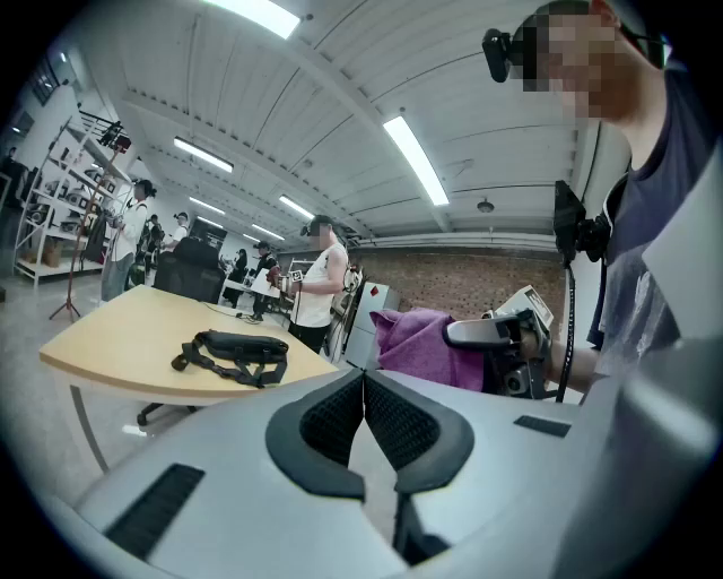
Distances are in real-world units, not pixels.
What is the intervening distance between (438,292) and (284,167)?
3523 mm

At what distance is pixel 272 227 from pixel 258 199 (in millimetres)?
1550

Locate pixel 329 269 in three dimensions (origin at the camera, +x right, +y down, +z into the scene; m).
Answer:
(-0.233, -0.127, 1.194)

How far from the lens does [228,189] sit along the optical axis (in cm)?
331.1

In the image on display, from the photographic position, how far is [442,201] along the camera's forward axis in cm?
186.7

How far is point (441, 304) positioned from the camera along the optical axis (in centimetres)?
277.2

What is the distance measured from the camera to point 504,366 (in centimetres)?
16.7

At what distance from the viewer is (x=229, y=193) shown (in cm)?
369.2

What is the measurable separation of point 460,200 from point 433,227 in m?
1.003

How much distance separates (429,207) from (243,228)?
607.6 centimetres

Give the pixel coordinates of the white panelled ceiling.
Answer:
[340,103]

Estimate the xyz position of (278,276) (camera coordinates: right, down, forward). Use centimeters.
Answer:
(-54.8, -7.3, 105.2)

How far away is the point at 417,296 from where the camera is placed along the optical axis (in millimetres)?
3106

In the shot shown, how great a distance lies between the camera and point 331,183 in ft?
9.013

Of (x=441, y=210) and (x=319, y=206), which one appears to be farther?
(x=319, y=206)

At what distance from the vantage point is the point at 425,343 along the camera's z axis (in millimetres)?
176

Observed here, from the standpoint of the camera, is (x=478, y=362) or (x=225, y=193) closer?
(x=478, y=362)

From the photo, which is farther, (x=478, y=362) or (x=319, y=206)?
(x=319, y=206)
